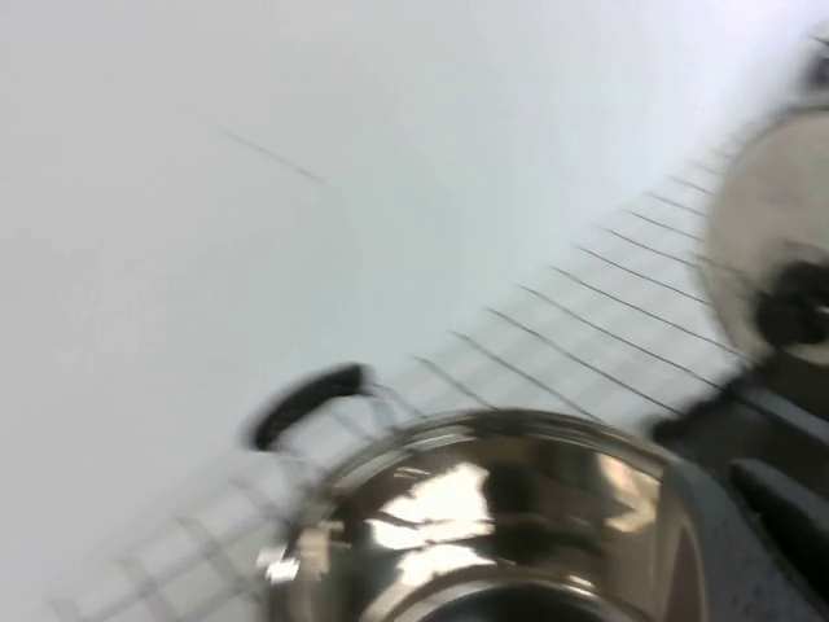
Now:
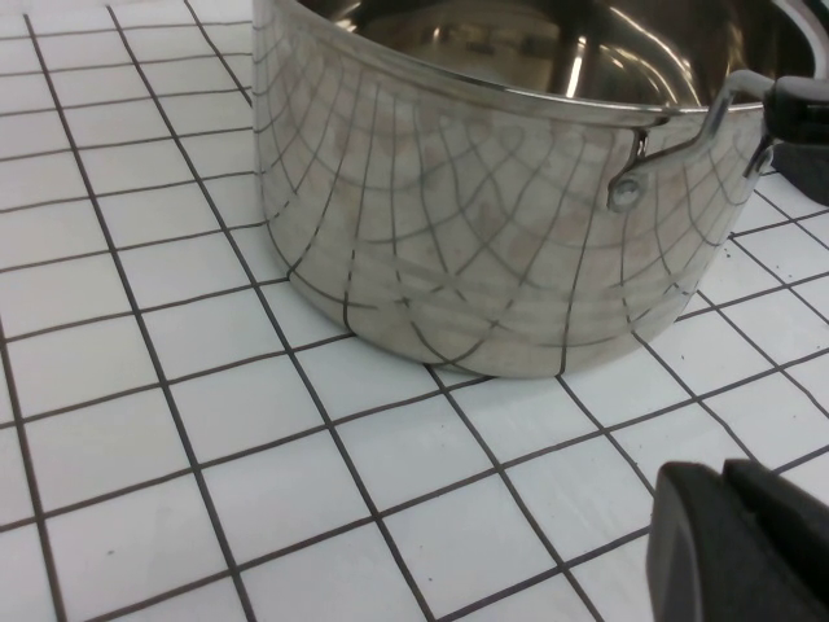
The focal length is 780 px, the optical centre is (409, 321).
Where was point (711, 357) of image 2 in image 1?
out of view
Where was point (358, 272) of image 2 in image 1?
out of view
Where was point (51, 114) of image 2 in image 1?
out of view
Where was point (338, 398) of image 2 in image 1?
out of view
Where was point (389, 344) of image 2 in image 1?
out of view
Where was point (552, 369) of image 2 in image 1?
out of view
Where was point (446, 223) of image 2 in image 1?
out of view
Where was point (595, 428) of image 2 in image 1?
out of view
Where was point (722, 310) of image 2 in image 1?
out of view
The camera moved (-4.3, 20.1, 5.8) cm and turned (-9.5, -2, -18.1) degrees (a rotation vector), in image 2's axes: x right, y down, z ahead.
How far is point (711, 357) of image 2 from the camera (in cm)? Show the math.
In image 1: out of view, so can't triangulate
Estimated depth ~ 33.7 cm
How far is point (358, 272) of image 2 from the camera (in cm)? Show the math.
In image 1: out of view, so can't triangulate
Estimated depth ~ 28.4 cm
